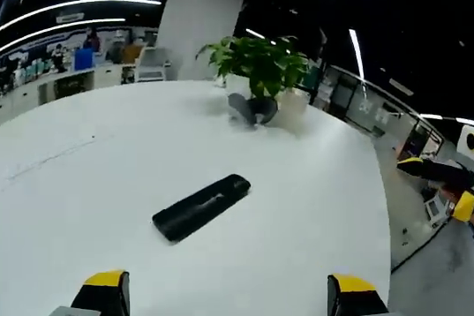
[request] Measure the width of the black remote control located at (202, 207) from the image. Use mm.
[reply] 42mm
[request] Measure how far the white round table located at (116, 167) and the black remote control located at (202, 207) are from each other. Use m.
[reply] 0.169m
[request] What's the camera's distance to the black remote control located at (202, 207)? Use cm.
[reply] 23.2cm
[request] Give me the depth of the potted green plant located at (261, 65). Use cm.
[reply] 48.4cm
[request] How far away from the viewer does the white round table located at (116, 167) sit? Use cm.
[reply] 26.7cm
